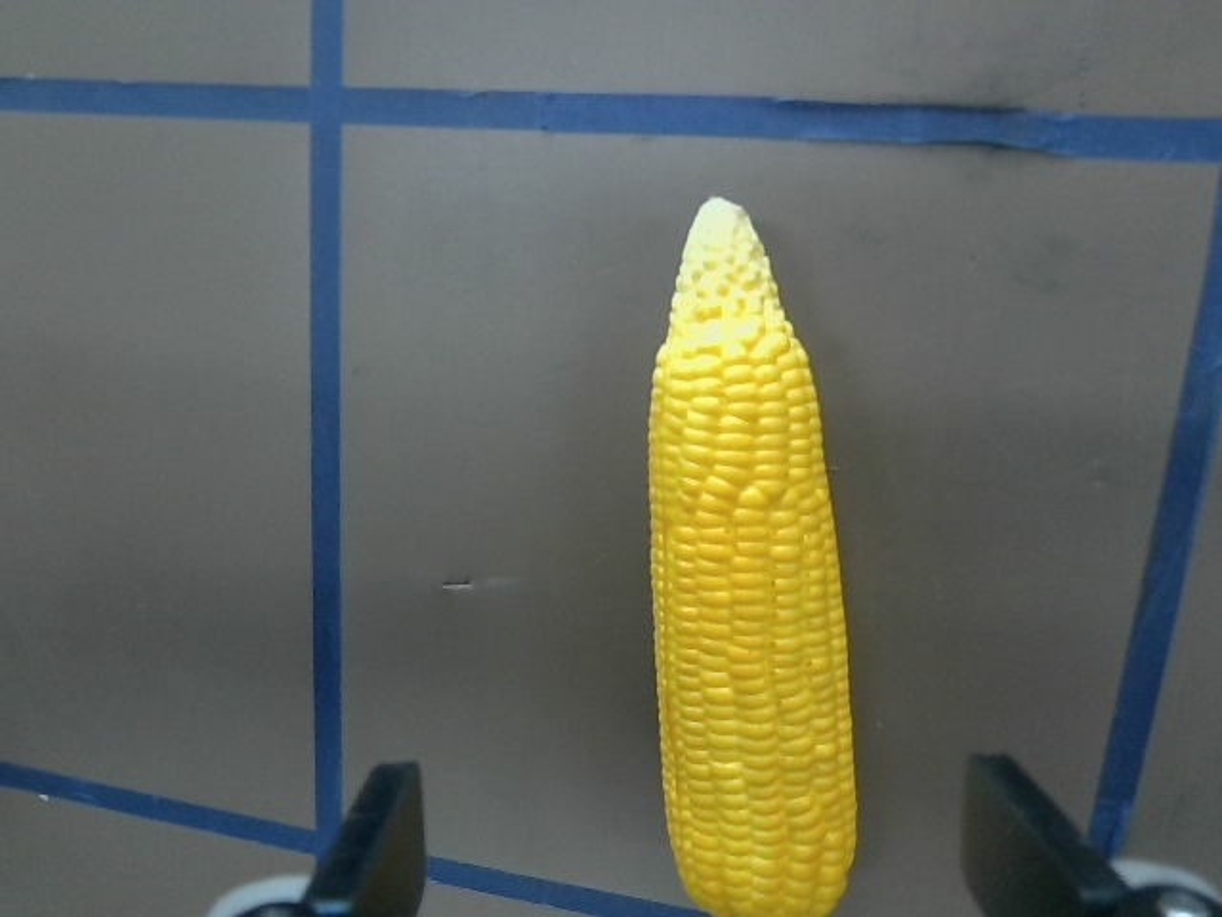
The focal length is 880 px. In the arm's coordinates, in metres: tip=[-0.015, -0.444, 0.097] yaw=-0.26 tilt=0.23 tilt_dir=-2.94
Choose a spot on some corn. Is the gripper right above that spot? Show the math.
Corn: pixel (745, 568)
Spot straight below the gripper: (714, 655)
Error right in the picture ≈ 0.007 m
Error up in the picture ≈ 0.023 m
Picture right, in the arm's axes = (cos(yaw), sin(yaw)) = (cos(-0.26), sin(-0.26)) = (0.966, -0.257)
Picture up, in the arm's axes = (-sin(yaw), cos(yaw)) = (0.257, 0.966)
Move = error right × picture right + error up × picture up = 0.007 × (0.966, -0.257) + 0.023 × (0.257, 0.966) = (0.013, 0.020) m
New position = tip + move = (-0.015, -0.444) + (0.013, 0.020) = (-0.002, -0.424) m
Distance to move = √(0.013² + 0.020²) = 0.024 m
Lined up (within 0.02 m)? 0.024 ≥ 0.02, so no
